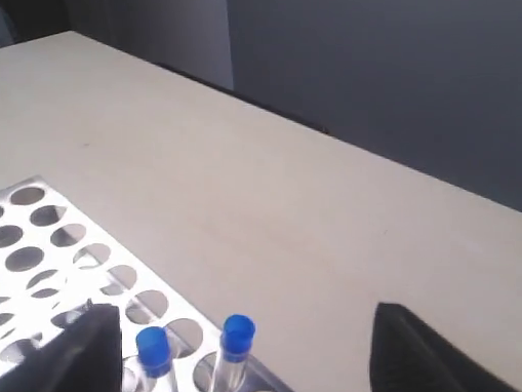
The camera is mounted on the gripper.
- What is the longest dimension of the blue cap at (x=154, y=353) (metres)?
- Approximately 0.019 metres.
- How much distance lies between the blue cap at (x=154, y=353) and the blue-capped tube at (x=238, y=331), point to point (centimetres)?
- Approximately 3.1 centimetres.
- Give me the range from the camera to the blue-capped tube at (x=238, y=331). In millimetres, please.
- Approximately 183 millimetres.
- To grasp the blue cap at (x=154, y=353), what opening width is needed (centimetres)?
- Approximately 1.1 centimetres.
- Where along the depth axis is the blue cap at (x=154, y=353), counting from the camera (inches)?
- Approximately 7.1 inches.
